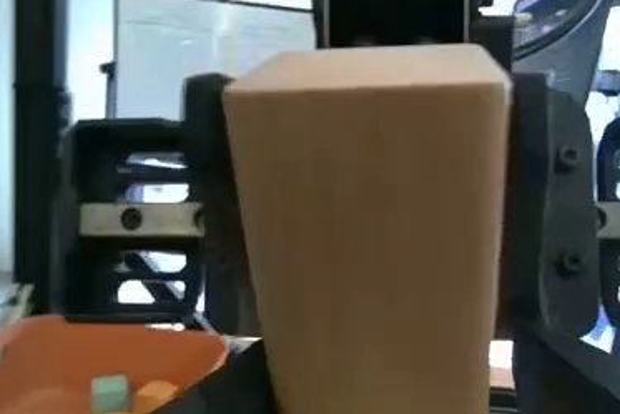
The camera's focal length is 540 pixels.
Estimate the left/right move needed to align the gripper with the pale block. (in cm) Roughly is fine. About 1 cm to the left, I think.
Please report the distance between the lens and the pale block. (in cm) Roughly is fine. It's about 7 cm away.
